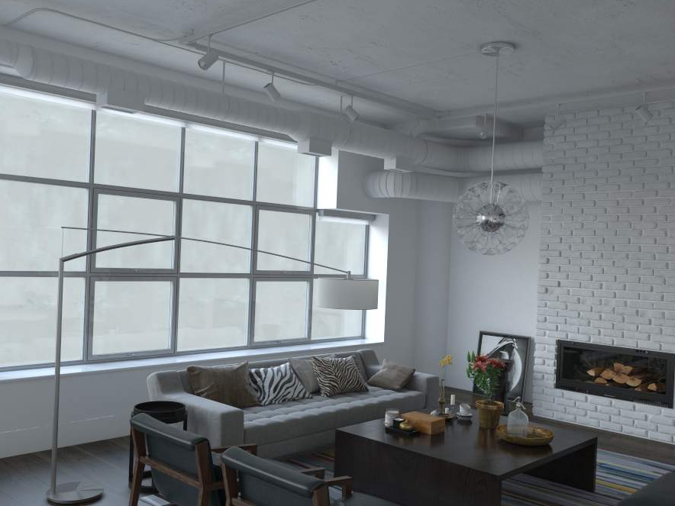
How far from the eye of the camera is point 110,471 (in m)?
4.89

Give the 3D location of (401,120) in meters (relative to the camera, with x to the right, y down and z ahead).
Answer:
(0.74, -1.54, 7.85)

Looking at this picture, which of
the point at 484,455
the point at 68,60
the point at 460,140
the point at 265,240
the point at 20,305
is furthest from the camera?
the point at 265,240

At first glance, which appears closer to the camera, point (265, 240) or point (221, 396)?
point (221, 396)

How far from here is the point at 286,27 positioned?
4.82 m

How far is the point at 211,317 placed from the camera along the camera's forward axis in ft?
81.6

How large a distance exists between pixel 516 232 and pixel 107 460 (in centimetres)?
355

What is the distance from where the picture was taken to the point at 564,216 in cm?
705

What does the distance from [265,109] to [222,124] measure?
0.95 metres

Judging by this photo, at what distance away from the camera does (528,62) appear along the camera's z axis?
17.7 feet

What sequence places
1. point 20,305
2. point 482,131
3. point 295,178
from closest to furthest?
point 482,131, point 20,305, point 295,178

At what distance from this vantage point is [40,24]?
4959 mm

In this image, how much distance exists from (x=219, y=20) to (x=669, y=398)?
5151 mm

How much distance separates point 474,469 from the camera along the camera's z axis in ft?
13.0

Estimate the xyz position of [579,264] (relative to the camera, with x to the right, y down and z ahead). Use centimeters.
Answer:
(248, 12, 692)

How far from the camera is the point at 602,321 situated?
6.75 meters

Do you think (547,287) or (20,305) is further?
(20,305)

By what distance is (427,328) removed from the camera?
8659 mm

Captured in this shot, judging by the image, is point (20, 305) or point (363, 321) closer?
point (363, 321)

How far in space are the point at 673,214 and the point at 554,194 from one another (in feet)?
3.94

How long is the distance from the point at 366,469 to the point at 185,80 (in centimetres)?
379

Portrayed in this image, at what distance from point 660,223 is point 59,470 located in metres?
5.59

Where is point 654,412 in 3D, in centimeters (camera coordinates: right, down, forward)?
(299, 151, 637)
